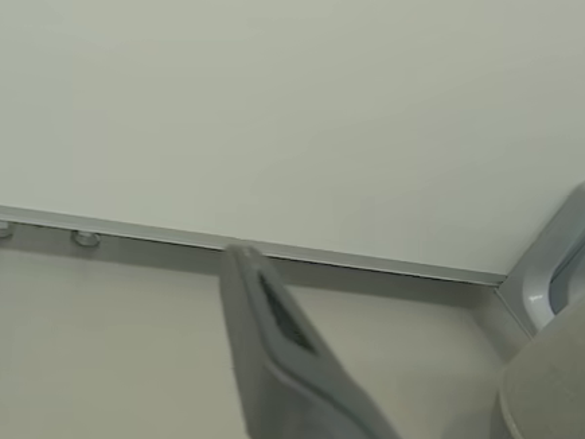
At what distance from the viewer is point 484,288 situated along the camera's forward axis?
1004 millimetres

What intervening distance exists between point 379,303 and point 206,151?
1.162 ft

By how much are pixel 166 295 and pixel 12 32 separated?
0.362 meters

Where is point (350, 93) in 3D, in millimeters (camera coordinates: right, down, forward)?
(55, -128, 718)

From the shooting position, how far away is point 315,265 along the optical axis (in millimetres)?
951

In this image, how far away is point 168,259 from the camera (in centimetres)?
83.8

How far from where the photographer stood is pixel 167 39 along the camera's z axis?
616mm

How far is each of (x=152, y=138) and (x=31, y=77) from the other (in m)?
0.143

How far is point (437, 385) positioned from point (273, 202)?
292 millimetres

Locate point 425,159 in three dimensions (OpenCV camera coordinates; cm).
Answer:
(13.9, -6.6, 80.3)

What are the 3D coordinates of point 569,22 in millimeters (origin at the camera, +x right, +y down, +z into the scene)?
(260, -193, 746)

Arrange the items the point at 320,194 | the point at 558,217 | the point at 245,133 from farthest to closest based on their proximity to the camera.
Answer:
1. the point at 558,217
2. the point at 320,194
3. the point at 245,133

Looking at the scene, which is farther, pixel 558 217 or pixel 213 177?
pixel 558 217

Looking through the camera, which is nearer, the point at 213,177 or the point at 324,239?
the point at 213,177

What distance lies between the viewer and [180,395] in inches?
26.59

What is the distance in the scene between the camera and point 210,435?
655 millimetres

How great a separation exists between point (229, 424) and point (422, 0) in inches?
17.69

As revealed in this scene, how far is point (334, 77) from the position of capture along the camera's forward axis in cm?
70.0

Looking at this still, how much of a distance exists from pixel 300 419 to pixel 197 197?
66.7cm

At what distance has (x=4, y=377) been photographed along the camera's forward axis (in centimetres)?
59.7

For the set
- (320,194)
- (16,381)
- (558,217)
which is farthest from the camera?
(558,217)

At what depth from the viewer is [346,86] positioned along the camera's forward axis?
0.712 meters

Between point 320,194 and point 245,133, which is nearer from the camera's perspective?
point 245,133
